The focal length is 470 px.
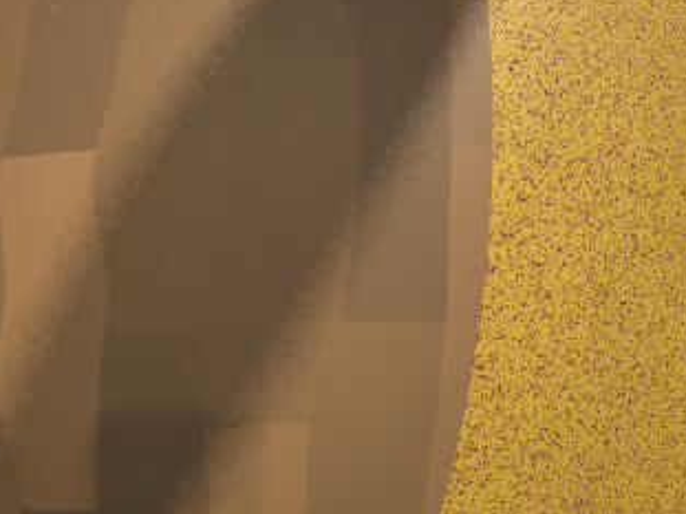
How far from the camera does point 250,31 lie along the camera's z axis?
0.435 feet

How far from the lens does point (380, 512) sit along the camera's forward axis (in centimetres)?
14.6

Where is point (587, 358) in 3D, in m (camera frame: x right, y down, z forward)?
(0.095, 0.035, 0.161)

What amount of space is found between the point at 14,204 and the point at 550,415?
0.20 m

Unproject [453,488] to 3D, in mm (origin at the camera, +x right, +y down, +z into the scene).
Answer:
(43, 81, 153)

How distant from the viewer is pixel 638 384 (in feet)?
0.55

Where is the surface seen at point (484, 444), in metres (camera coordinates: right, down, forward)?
(0.053, 0.064, 0.154)

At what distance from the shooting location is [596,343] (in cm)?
16.1

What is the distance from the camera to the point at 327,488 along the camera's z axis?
142mm

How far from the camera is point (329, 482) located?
0.14 meters

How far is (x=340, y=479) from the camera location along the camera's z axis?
142mm

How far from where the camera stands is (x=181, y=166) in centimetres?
13.0

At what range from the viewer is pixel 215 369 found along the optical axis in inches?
5.27
